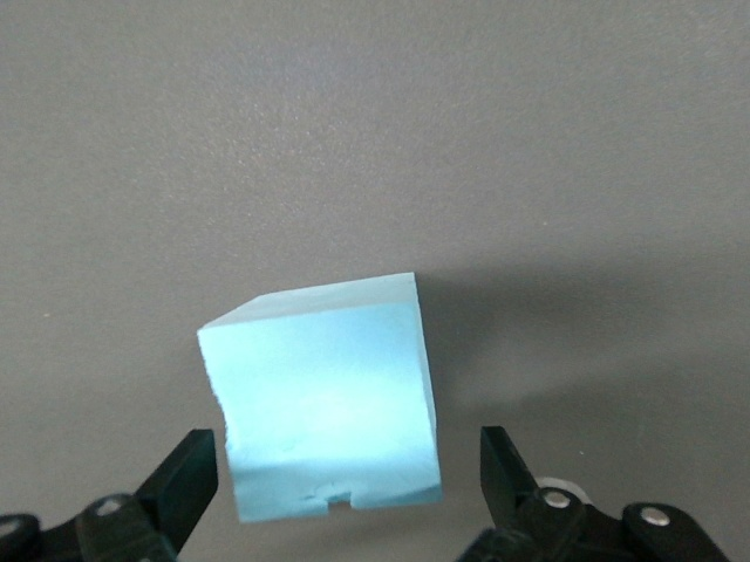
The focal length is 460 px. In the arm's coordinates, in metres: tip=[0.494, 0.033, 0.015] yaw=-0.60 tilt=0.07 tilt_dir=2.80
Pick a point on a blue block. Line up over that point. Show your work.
Blue block: pixel (319, 371)
Going straight down, the gripper lands at: (356, 433)
Error right in the image: about -0.001 m
Error up in the image: about 0.044 m
Image right, in the arm's axes = (cos(yaw), sin(yaw)) = (cos(-0.60), sin(-0.60)) = (0.825, -0.565)
Image up, in the arm's axes = (-sin(yaw), cos(yaw)) = (0.565, 0.825)
Move = error right * image right + error up * image up = -0.001 * (0.825, -0.565) + 0.044 * (0.565, 0.825) = (0.024, 0.037) m
New position = tip + move = (0.494, 0.033) + (0.024, 0.037) = (0.518, 0.070) m
Distance to move = sqrt(0.024^2 + 0.037^2) = 0.044 m
Already lined up (within 0.02 m)? 0.044 >= 0.02, so no
